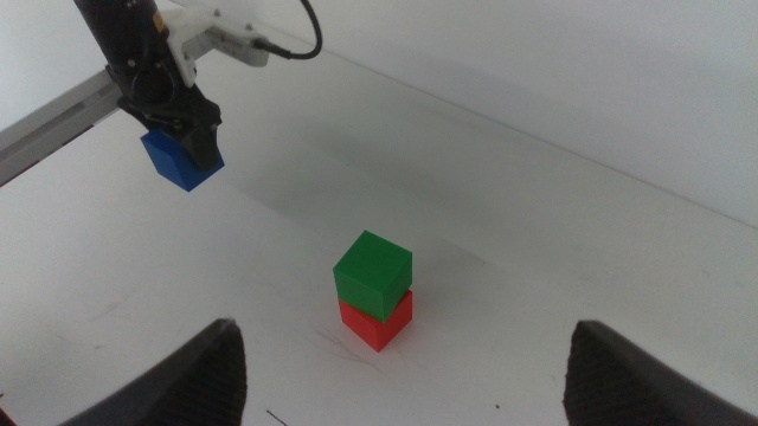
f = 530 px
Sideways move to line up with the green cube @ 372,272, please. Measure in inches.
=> Best guess: 0.5 in to the left.
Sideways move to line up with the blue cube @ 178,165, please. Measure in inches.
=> Best guess: 7.5 in to the left.
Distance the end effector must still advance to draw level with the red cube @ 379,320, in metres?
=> That'd be 0.318 m.
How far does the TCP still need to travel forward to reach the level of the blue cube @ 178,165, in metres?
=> Roughly 0.376 m.
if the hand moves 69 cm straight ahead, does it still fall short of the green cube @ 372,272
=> no
